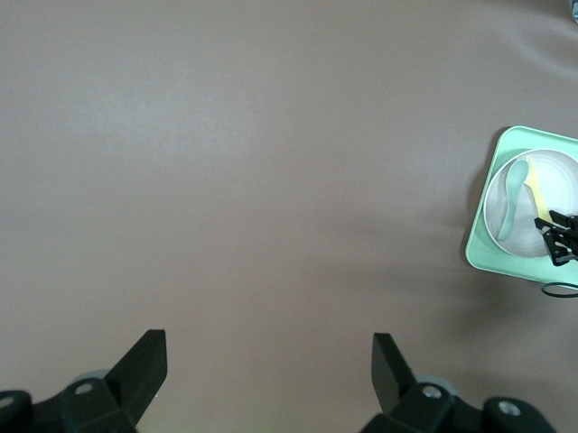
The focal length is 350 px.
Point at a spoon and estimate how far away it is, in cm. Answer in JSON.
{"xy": [517, 175], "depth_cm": 63.1}
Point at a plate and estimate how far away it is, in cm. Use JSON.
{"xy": [556, 167], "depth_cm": 63.1}
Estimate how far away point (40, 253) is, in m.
0.622
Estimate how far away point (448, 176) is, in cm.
63.2
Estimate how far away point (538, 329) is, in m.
0.678
